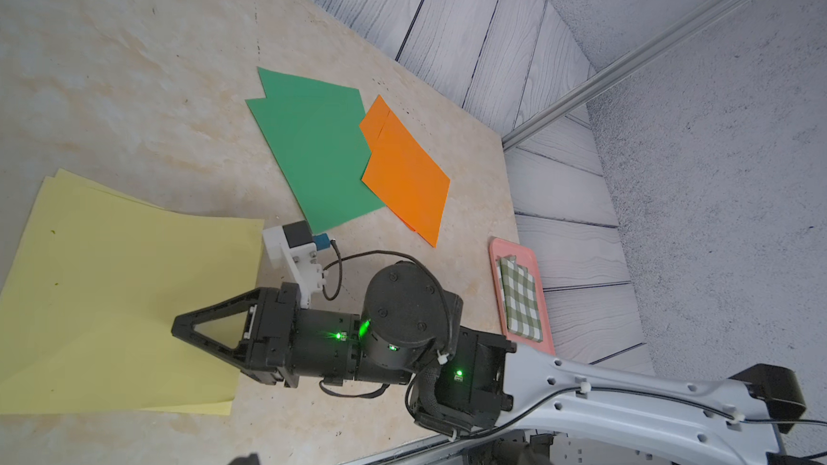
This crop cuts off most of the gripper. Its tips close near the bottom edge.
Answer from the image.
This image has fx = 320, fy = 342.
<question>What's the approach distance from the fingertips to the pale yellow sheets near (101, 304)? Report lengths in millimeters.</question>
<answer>roughly 185 mm</answer>
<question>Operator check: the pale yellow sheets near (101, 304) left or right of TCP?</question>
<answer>left</answer>
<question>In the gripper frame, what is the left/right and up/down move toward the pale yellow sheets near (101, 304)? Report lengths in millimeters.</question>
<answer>249 mm left, 61 mm down</answer>
